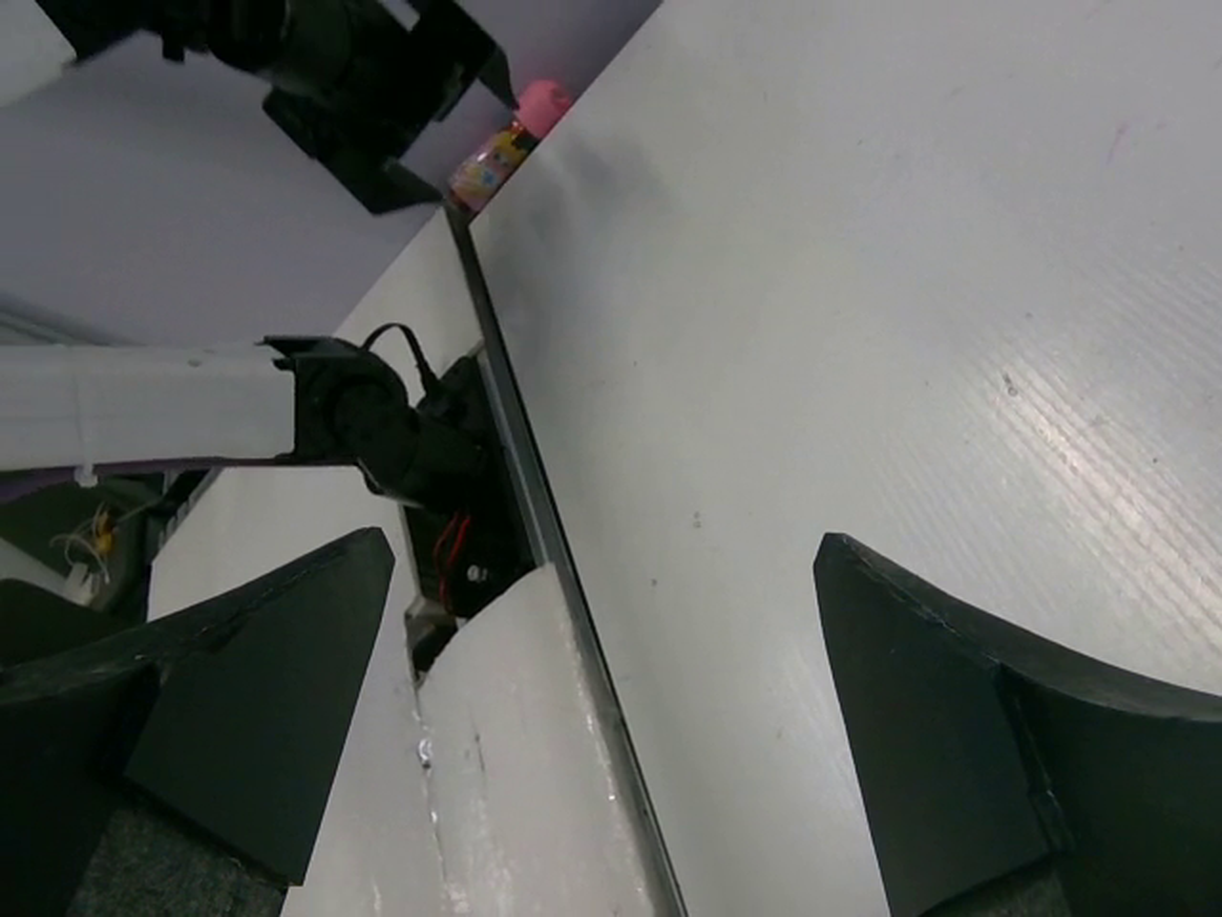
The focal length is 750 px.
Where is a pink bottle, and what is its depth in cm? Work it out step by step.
Position in the image: (485, 170)
Opposite edges: (460, 201), (559, 84)
Apparent span = √((559 − 460)² + (201 − 84)²) = 153 px
True span ≈ 12.7 cm
Depth = focal length × true span ÷ apparent span = 750 × 12.7 ÷ 153 = 62.3 cm
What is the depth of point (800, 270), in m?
0.399
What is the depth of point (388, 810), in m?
0.483
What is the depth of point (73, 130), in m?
0.548
